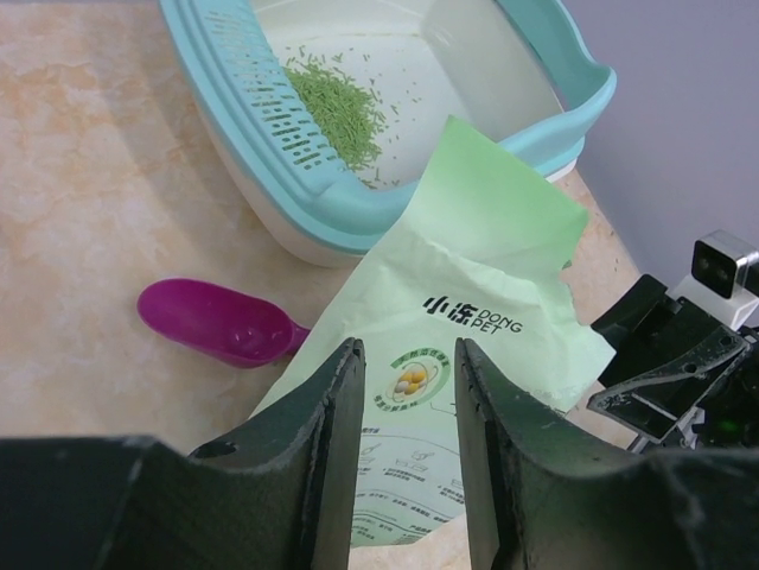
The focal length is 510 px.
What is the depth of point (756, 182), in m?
0.721
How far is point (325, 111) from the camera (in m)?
0.583
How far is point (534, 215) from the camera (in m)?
0.240
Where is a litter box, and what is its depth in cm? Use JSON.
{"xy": [479, 59], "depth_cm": 73.4}
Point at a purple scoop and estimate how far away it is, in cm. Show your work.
Location: (221, 321)
Opposite edges: (208, 352), (233, 291)
Apparent size = √((233 - 208)² + (352 - 291)²) = 66 px
Real size ≈ 5.4 cm
Depth = focal length · real size / apparent size = 510 · 5.4 / 66 = 41.7 cm
